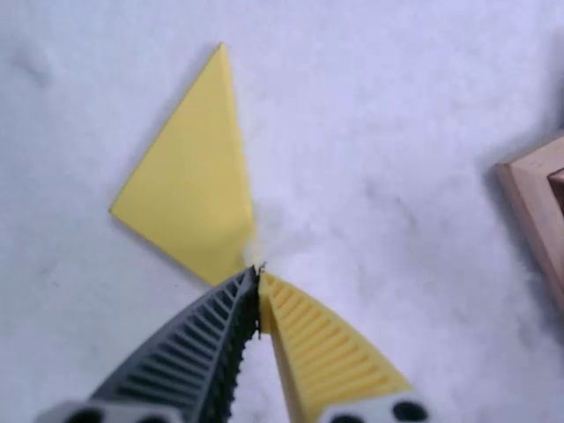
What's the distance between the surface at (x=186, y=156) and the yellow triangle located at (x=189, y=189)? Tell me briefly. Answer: About 11 millimetres apart.
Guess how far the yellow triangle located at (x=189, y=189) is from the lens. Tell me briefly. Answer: Somewhere near 137 millimetres.
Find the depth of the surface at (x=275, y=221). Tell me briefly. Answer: Roughly 145 millimetres.
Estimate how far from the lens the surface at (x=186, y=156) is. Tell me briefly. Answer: Depth: 136 millimetres.
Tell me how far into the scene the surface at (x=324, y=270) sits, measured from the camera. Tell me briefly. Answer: About 148 millimetres from the camera.
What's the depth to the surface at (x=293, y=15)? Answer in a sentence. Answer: That's 136 millimetres.
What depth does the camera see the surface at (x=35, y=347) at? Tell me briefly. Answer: Roughly 151 millimetres.
